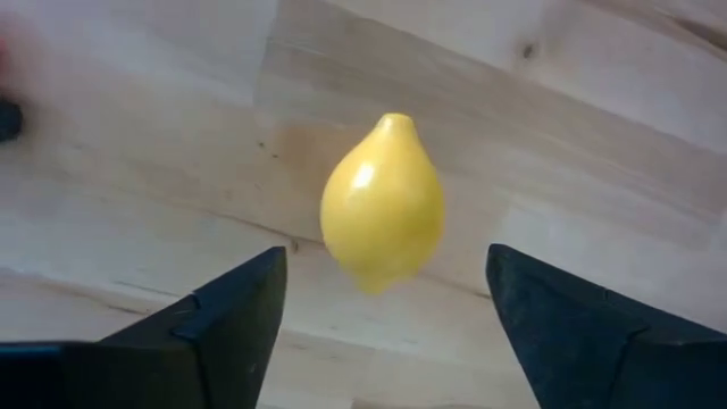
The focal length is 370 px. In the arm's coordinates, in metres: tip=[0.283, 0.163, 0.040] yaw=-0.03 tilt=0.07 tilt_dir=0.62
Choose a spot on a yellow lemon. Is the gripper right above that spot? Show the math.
Yellow lemon: pixel (382, 203)
Going straight down, the gripper lands at: (391, 248)
Error right in the image: about -0.002 m
Error up in the image: about 0.016 m
Image right, in the arm's axes = (cos(yaw), sin(yaw)) = (cos(-0.03), sin(-0.03)) = (1.000, -0.030)
Image up, in the arm's axes = (-sin(yaw), cos(yaw)) = (0.030, 1.000)
Move = error right * image right + error up * image up = -0.002 * (1.000, -0.030) + 0.016 * (0.030, 1.000) = (-0.002, 0.016) m
New position = tip + move = (0.283, 0.163) + (-0.002, 0.016) = (0.281, 0.179) m
Length of the move = sqrt((-0.002)^2 + 0.016^2) = 0.016 m
Lined up (within 0.02 m)? 0.016 < 0.02, so yes
